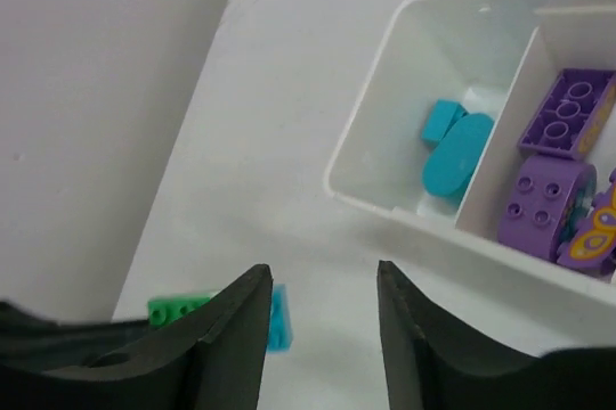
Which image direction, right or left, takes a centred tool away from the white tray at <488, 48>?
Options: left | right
left
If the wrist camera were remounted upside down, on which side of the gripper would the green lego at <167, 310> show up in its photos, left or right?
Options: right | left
right
